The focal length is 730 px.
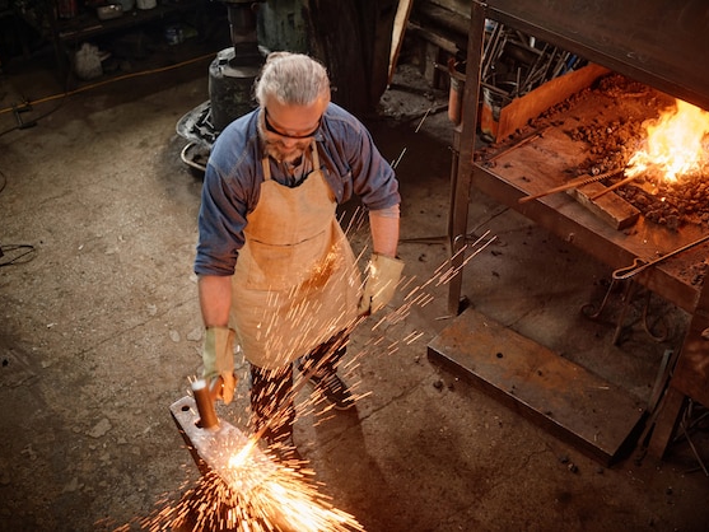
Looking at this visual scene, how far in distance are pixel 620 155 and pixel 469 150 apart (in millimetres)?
803

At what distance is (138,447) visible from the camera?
3.82 metres

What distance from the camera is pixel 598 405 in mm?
3826

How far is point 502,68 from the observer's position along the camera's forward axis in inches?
229

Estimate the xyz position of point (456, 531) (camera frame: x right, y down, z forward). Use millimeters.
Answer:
(479, 1247, 3432)

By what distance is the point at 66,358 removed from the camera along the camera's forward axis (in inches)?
169

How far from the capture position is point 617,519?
3468mm

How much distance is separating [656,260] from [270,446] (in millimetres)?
2039

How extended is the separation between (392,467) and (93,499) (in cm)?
147

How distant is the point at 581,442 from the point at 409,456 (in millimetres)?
878

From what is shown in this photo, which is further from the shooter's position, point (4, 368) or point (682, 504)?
point (4, 368)

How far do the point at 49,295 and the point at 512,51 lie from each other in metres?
3.82

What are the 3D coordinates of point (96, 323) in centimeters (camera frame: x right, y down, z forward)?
(-158, 35, 452)

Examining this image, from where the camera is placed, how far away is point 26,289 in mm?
4758

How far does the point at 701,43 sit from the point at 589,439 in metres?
1.98

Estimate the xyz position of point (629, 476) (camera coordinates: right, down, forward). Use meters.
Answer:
(1.38, 1.06, 3.64)

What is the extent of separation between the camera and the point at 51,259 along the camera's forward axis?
500cm

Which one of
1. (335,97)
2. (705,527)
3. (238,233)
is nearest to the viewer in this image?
(238,233)

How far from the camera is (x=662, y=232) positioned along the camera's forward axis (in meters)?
3.44

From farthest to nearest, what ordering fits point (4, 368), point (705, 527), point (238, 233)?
point (4, 368) > point (705, 527) > point (238, 233)

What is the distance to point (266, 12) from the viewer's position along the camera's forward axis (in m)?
5.73

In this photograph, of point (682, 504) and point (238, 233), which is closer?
point (238, 233)

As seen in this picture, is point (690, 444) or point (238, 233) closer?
point (238, 233)
